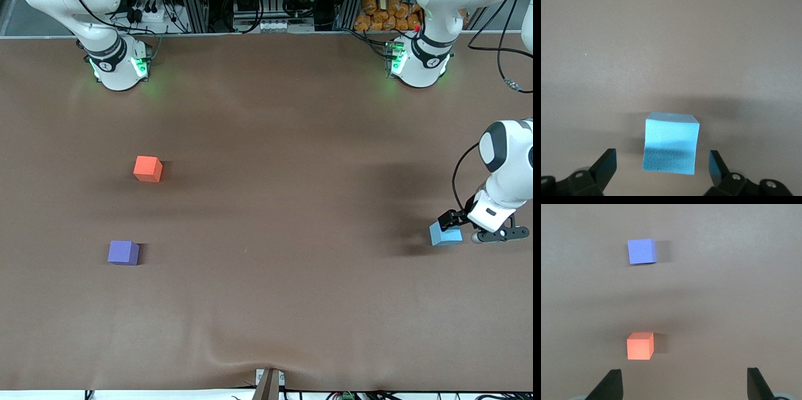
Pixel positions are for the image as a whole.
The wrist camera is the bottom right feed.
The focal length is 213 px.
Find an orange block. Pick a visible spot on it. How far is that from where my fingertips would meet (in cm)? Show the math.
Where the fingertips would meet: at (685, 372), depth: about 16.4 cm
Orange block: at (640, 345), depth: about 58.6 cm
Forward = object depth - fingertip depth = 58.6 - 16.4 = 42.2 cm
Right of the fingertips: about -15.2 cm
Down from the fingertips: about 8.0 cm
Distance = sqrt(forward^2 + right^2 + down^2) = sqrt(42.2^2 + (-15.2)^2 + 8.0^2) = 45.6 cm
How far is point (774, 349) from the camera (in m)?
0.65
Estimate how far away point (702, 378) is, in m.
0.67
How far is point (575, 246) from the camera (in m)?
0.60
